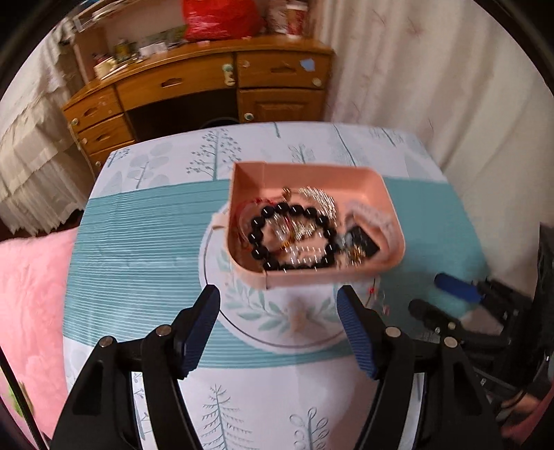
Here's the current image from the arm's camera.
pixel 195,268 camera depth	0.22 m.
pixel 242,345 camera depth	0.18 m.
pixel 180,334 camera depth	0.07 m.
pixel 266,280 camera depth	0.18 m.
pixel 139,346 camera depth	0.07 m.
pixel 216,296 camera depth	0.11 m.
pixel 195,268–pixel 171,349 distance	0.16 m.
